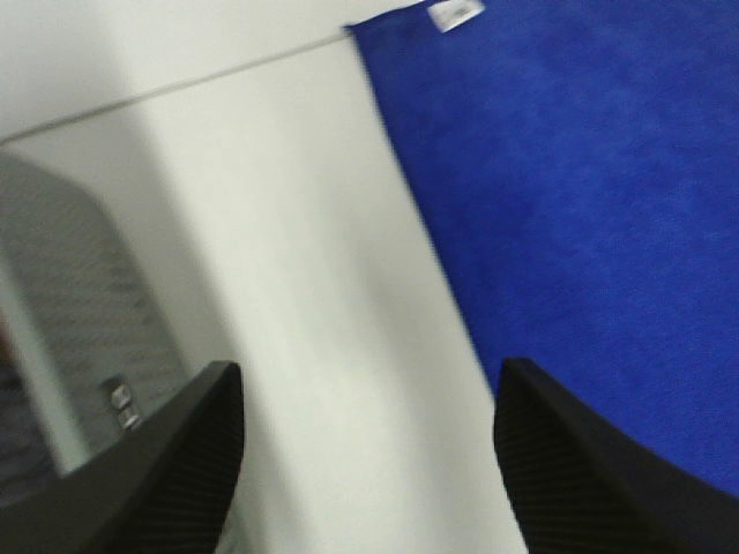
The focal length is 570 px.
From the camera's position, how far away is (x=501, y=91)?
0.36 m

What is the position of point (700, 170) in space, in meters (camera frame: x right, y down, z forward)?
(0.205, -0.050, 0.354)

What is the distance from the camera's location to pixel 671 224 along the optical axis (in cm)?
35.1

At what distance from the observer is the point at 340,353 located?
352 mm

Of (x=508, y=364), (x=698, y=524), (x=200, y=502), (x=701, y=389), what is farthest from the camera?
(x=701, y=389)

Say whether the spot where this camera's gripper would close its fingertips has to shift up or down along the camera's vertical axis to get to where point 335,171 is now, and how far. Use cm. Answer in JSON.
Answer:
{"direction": "up", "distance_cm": 8.3}

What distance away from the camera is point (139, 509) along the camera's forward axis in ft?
0.23

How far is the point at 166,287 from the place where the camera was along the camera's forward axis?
361 millimetres

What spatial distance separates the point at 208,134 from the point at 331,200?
3.60 inches

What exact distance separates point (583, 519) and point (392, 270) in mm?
277

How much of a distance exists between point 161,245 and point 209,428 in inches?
11.34

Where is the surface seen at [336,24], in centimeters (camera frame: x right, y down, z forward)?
(-2.0, -14.8, 37.5)

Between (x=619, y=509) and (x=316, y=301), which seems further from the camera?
(x=316, y=301)

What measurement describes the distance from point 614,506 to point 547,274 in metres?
0.29

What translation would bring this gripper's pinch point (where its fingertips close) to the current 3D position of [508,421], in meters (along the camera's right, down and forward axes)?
(0.027, 0.001, -0.010)

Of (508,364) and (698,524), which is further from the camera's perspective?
(508,364)

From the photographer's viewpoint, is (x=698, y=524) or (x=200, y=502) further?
(x=200, y=502)

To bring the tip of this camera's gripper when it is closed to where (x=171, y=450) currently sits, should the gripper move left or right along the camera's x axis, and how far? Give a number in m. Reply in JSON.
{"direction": "left", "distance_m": 0.028}

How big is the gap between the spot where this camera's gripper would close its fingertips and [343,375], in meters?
0.23

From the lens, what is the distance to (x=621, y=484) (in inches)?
2.91

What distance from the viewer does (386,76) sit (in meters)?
0.37

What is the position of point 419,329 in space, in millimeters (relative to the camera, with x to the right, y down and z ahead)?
(32, 48, 351)

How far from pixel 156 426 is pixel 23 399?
12.15 inches

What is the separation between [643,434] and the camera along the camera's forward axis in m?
0.34

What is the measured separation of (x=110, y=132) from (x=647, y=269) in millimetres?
348

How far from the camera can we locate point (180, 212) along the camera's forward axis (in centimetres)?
36.5

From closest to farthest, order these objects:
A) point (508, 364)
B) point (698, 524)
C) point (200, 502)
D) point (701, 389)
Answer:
point (698, 524)
point (200, 502)
point (508, 364)
point (701, 389)
